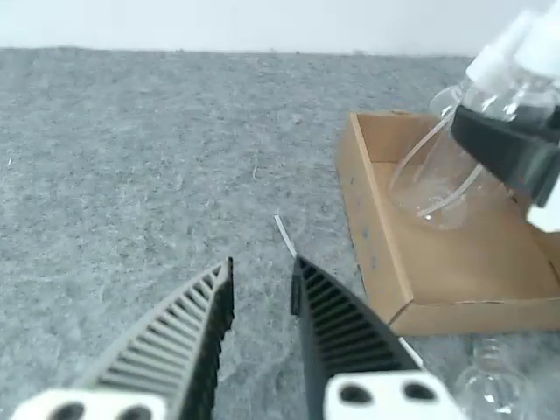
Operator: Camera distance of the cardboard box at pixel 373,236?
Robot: 255 mm
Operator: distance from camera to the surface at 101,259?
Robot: 263 mm
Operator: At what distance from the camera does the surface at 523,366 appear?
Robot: 252 mm
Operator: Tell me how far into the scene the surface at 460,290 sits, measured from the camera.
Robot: 280 mm
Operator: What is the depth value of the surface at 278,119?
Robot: 374 mm
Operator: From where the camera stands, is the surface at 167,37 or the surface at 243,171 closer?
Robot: the surface at 243,171
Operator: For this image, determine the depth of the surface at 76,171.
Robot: 308 mm
